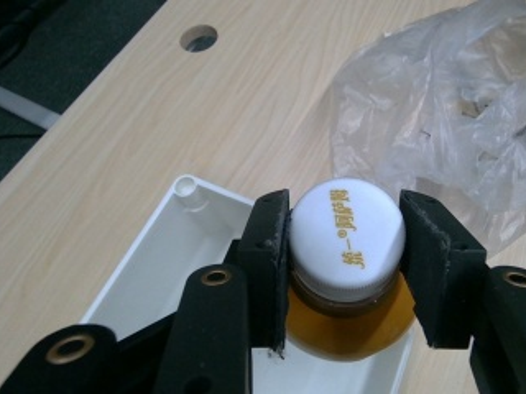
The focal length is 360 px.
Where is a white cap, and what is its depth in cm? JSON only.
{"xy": [346, 225], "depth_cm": 9.2}
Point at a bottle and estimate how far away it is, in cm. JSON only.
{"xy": [350, 316], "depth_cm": 9.4}
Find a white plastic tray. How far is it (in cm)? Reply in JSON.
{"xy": [196, 222], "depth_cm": 31.1}
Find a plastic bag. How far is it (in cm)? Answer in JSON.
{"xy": [477, 74], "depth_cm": 36.9}
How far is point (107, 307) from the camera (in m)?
0.250
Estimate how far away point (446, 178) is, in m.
0.299
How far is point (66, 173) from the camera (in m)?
0.388
